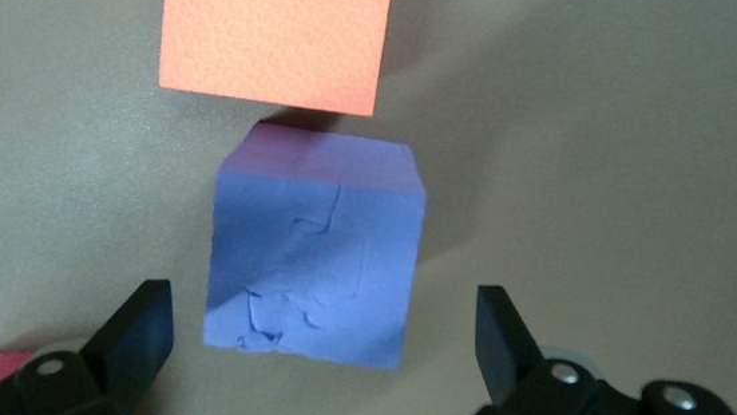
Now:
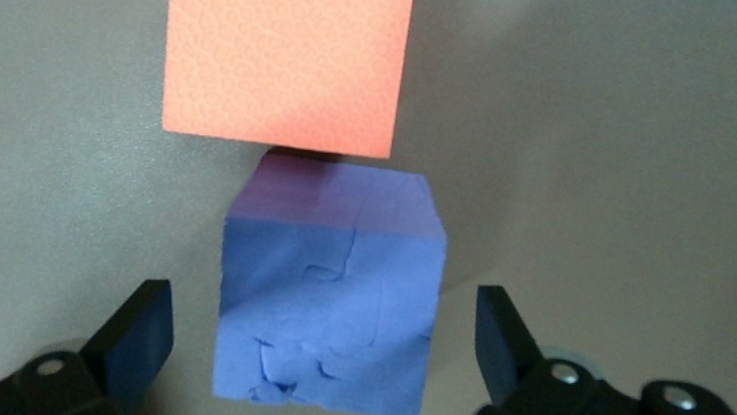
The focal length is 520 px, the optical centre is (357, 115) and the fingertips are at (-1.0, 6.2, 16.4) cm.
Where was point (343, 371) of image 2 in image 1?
[326, 321]
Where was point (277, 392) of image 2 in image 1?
[264, 341]
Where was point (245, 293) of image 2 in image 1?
[235, 246]
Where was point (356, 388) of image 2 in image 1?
[339, 338]
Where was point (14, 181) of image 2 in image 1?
[13, 147]
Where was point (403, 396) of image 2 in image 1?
[383, 346]
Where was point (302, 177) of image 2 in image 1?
[291, 142]
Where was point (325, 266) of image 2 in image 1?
[311, 219]
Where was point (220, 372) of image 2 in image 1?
[210, 322]
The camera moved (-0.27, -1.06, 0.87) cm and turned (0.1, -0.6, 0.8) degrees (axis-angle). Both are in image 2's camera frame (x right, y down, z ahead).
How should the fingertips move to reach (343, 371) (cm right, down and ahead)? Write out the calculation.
In image 1: (326, 321)
Lens distortion: small
Without the rotation = (326, 321) rotated by (-0.1, 0.6, -0.8) degrees = (334, 322)
Shift in y = 322 - 371 = -49 px
Pixels from centre = 322 - 115 = 207 px
Depth = (focal length * move down - pixels from centre * move ahead) / shift = (520 * (-1.06) - 207 * 0.87) / (-49) = (-551.2 - 180.09) / (-49) = -731.29 / (-49) = 14.9 cm
Right of the camera = (x - centre x) * depth / focal length = (343 - 357) * 14.9 / 520 = -0.4 cm
Down from the camera = (y - centre y) * depth / focal length = (371 - 115) * 14.9 / 520 = 7.3 cm
From the fingertips = (right, down, depth) - fingertips = (-0.4, 7.3, 14.9) - (-1.0, 6.2, 16.4) = (0.6, 1.1, -1.5) cm
If I closed now, would that point be between the fingertips? maybe
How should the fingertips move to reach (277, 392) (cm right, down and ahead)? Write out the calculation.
In image 1: (264, 341)
Lens distortion: small
Without the rotation = (264, 341) rotated by (-0.1, 0.6, -0.8) degrees = (273, 343)
Shift in y = 343 - 392 = -49 px
Pixels from centre = 343 - 115 = 228 px
Depth = (focal length * move down - pixels from centre * move ahead) / shift = (520 * (-1.06) - 228 * 0.87) / (-49) = (-551.2 - 198.36) / (-49) = -749.56 / (-49) = 15.3 cm
Right of the camera = (x - centre x) * depth / focal length = (277 - 357) * 15.3 / 520 = -2.4 cm
Down from the camera = (y - centre y) * depth / focal length = (392 - 115) * 15.3 / 520 = 8.2 cm
From the fingertips = (right, down, depth) - fingertips = (-2.4, 8.2, 15.3) - (-1.0, 6.2, 16.4) = (-1.4, 2.0, -1.1) cm
If I closed now, would that point be between the fingertips? no
